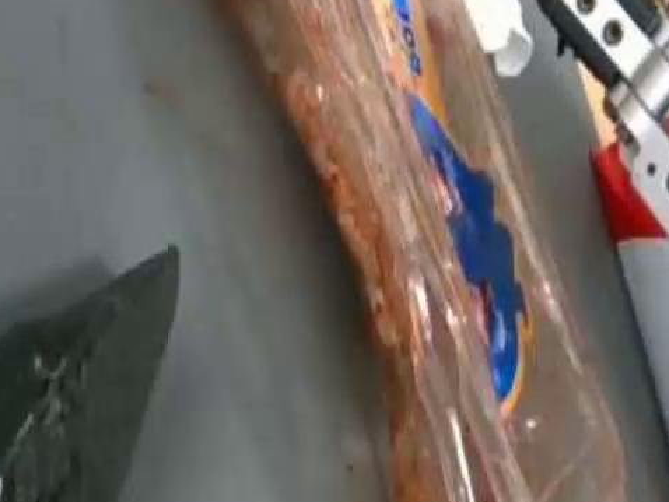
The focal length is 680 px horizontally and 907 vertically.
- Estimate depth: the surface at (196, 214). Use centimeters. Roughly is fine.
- 16 cm.
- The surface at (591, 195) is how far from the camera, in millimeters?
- 441 mm.
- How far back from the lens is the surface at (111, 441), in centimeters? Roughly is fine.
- 11 cm.
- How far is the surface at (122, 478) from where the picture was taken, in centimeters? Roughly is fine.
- 11 cm.
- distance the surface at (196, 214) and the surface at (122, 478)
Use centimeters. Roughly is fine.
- 6 cm.
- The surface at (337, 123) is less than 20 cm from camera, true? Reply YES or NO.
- YES.
